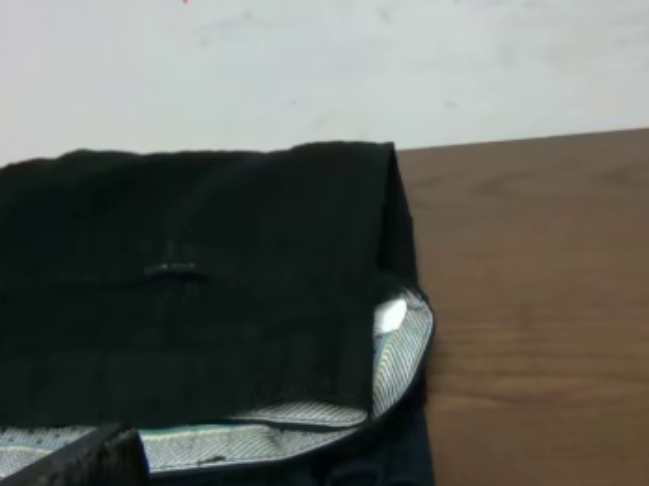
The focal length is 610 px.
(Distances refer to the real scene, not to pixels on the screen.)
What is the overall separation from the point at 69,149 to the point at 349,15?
0.303 metres

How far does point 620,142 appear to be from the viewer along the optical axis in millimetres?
539

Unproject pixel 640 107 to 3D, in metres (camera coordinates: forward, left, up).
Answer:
(0.543, -0.305, 0.133)

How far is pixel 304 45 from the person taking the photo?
0.555 metres

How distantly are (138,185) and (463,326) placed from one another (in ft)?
0.731

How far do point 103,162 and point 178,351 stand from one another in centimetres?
19.1

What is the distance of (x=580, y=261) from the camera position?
1.298ft

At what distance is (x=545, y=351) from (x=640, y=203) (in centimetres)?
19.0

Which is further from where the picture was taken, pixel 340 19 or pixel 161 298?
pixel 340 19

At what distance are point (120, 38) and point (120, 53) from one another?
0.013 meters

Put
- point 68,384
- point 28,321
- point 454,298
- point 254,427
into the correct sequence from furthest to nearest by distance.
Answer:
point 454,298, point 28,321, point 68,384, point 254,427

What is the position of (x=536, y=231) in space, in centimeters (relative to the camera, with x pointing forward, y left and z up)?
(43.5, -15.8, 0.8)

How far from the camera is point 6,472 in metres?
0.249

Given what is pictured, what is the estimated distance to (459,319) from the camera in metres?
0.369

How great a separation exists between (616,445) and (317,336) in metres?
0.151

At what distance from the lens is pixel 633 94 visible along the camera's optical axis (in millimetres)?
538

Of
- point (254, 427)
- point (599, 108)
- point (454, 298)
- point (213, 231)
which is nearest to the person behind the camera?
point (254, 427)

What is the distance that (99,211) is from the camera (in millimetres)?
386

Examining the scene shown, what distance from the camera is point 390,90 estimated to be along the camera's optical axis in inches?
22.31

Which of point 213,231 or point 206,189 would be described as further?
point 206,189

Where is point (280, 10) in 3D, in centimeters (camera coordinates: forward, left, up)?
(54.2, 3.6, 20.4)

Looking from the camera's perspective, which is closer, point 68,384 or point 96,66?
point 68,384

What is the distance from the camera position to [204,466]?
247mm
